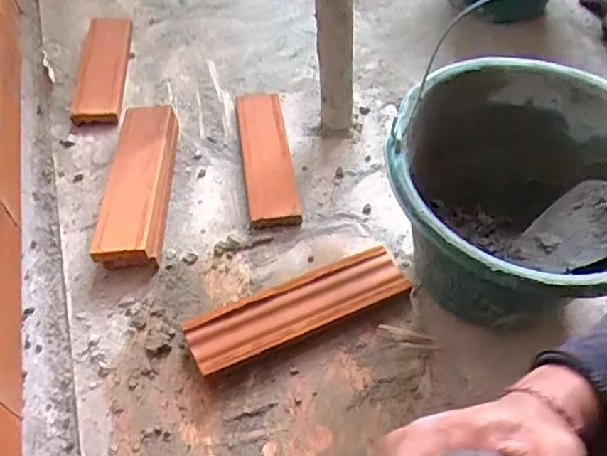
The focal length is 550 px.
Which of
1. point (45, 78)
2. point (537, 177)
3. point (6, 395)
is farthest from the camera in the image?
point (45, 78)

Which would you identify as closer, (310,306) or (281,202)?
(310,306)

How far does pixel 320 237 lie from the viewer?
62.8 centimetres

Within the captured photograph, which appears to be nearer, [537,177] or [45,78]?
[537,177]

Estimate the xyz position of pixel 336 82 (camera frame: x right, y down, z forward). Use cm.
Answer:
(3.9, -16.8, 65.4)

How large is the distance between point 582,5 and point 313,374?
2.276ft

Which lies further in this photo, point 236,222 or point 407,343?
point 236,222

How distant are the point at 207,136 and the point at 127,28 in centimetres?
24.9

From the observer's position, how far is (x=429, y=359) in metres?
0.533

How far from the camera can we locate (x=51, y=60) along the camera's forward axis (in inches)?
32.67

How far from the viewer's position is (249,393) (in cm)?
52.2

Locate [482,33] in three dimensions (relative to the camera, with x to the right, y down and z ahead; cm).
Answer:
(23.3, -25.1, 71.7)

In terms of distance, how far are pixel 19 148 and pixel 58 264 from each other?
198 millimetres

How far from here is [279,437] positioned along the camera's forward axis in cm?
49.6

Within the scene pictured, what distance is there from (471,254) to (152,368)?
1.062 ft

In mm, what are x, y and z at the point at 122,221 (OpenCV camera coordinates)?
(-189, -6, 593)

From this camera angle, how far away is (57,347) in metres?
0.563

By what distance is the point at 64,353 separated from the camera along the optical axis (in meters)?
0.557

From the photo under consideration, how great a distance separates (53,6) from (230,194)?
0.488 meters

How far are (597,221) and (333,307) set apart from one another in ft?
0.874

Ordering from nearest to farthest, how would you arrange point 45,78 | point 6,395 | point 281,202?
1. point 6,395
2. point 281,202
3. point 45,78

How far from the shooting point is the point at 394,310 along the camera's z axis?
0.561m

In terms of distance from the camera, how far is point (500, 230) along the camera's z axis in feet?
1.950
